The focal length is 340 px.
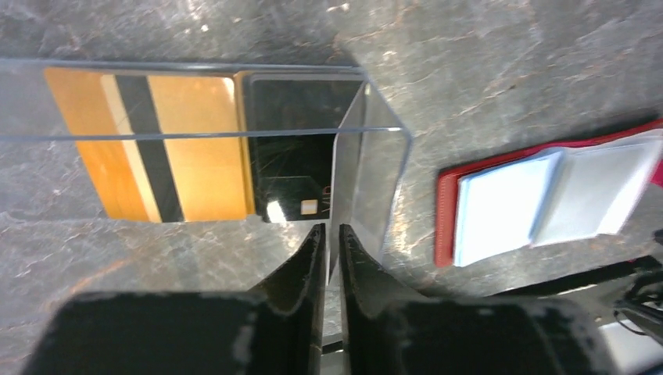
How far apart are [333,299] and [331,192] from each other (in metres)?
0.138

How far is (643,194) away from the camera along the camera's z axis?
10.78 inches

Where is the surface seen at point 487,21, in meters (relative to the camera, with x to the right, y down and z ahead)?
(0.072, -0.080, 0.161)

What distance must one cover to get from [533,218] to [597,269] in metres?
0.170

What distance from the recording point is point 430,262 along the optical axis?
0.927 ft

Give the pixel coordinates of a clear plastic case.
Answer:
(367, 180)

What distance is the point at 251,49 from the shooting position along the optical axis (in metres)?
0.151

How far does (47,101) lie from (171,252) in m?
0.112

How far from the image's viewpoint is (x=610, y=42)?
0.589 feet

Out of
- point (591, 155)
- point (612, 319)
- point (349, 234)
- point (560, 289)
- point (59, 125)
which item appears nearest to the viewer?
point (349, 234)

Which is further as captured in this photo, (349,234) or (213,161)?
(213,161)

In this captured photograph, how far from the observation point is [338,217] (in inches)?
8.30

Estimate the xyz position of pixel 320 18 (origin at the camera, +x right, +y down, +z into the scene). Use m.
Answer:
(-0.007, -0.075, 0.148)

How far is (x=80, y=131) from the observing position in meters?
0.155

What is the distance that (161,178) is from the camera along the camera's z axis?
6.90 inches

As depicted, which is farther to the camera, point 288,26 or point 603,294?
point 603,294

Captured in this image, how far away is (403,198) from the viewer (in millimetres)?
228

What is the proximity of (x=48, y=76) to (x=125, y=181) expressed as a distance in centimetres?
5.6
